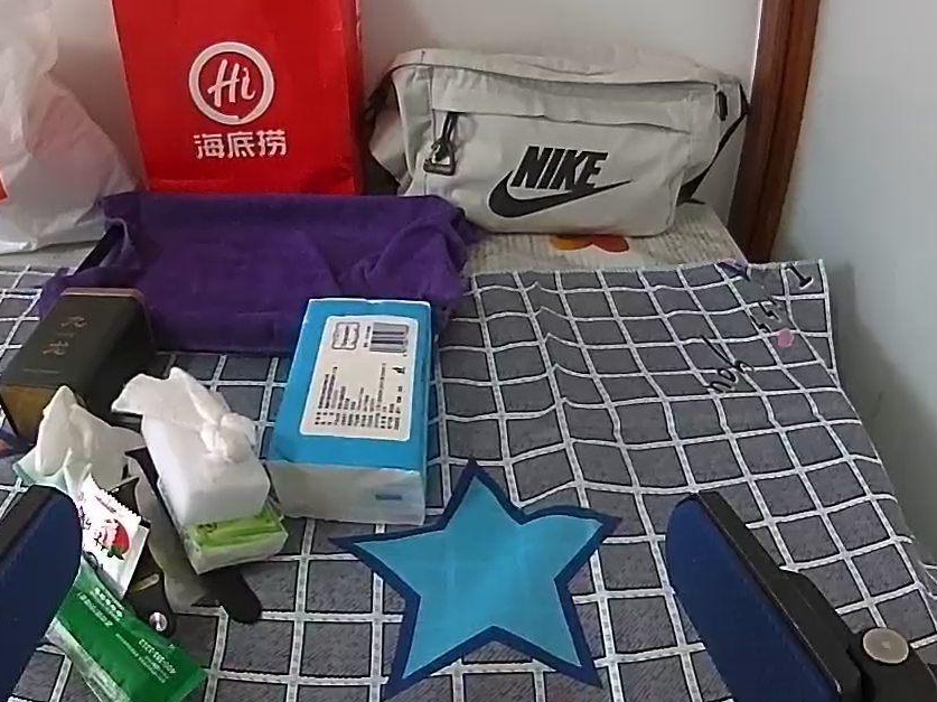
**how wide would u say the blue tissue pack near column 345, row 450 is
(1) 0.064 m
(2) 0.091 m**
2

**Using depth, how far is the red bag near column 239, row 50 from the blue tissue pack near column 345, row 450?
(1) 0.808 m
(2) 0.416 m
(3) 1.572 m
(4) 0.214 m**
2

